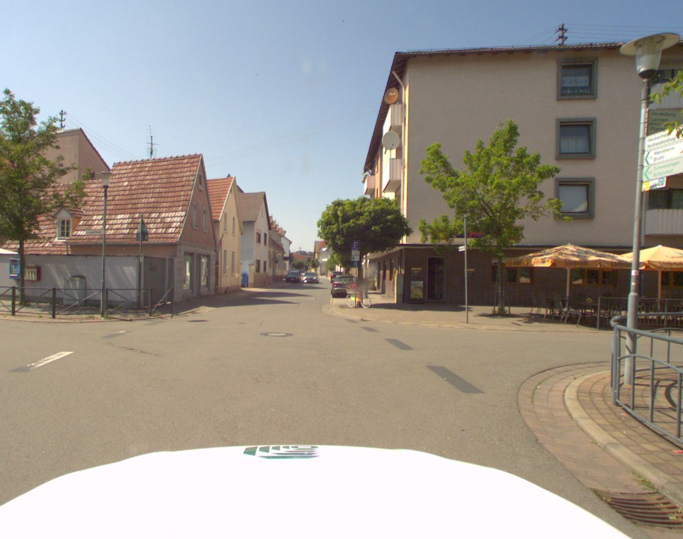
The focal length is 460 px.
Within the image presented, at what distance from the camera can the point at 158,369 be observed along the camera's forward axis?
6.52 metres

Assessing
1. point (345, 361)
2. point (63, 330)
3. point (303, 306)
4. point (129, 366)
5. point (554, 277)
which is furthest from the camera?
point (554, 277)

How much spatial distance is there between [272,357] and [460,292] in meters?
17.2

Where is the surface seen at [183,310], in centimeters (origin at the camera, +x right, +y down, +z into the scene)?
(-630, 160, 1736)

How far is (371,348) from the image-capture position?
9109mm

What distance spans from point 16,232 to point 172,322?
798cm

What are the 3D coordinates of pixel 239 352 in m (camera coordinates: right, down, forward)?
(-1.87, 1.46, 7.98)

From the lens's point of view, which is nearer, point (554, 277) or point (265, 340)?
point (265, 340)

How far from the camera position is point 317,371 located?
22.3 ft

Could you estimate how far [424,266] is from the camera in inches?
924

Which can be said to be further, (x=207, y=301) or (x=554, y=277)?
(x=554, y=277)

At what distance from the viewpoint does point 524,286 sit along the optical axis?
23.6m

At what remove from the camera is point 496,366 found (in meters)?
7.88

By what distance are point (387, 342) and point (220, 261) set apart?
65.6 ft

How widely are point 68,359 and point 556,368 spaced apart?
26.6ft

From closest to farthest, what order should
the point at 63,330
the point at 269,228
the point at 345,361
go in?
the point at 345,361
the point at 63,330
the point at 269,228

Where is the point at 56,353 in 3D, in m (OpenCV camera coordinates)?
(-5.07, 1.47, 7.43)

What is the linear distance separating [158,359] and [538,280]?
20.5 metres

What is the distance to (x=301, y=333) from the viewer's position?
11179mm

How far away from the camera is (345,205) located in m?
21.3

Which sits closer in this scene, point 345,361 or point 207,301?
point 345,361

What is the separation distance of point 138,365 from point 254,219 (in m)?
33.9

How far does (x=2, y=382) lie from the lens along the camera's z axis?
5.53 m
